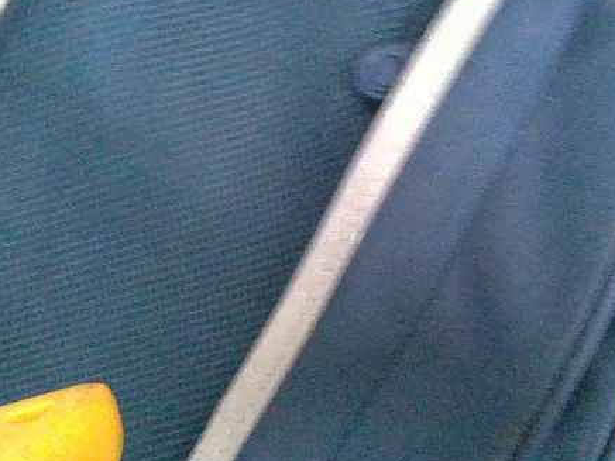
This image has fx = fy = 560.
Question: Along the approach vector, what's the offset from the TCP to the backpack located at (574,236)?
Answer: About 4.1 centimeters.

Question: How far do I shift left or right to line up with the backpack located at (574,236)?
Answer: Right 4.6 centimeters.

